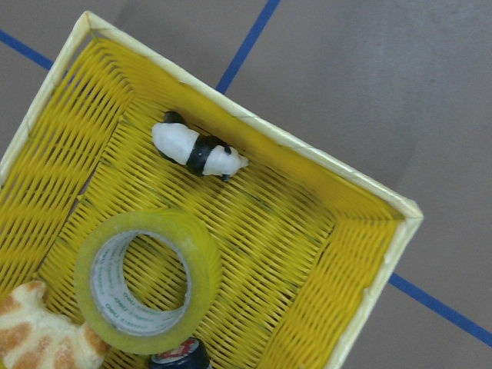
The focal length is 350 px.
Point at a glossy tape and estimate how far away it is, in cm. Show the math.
Location: (203, 265)
Opposite edges: (74, 290), (220, 275)
Span in the image = √((220 − 74)² + (290 − 275)²) = 147 px
Physical span ≈ 11.9 cm
Depth = focal length × physical span / span in the image = 350 × 11.9 / 147 = 28.3 cm
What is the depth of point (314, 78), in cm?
31.9
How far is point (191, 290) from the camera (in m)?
0.277
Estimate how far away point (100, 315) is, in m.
0.289
